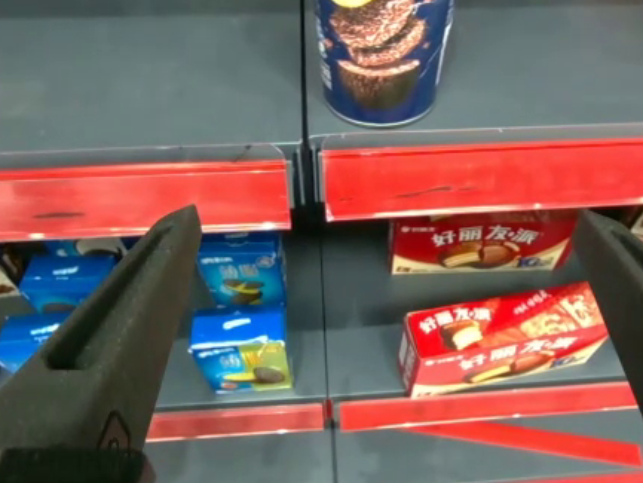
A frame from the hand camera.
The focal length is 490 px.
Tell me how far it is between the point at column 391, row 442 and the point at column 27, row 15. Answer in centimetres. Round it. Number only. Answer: 68
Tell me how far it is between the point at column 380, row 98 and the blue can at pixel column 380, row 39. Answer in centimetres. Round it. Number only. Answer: 3
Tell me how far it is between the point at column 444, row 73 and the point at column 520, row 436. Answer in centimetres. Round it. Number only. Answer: 64
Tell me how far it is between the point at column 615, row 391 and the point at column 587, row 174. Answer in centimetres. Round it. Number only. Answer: 44
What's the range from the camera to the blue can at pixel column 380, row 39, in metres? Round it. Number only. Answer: 0.22
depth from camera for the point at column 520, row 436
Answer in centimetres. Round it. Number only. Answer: 73
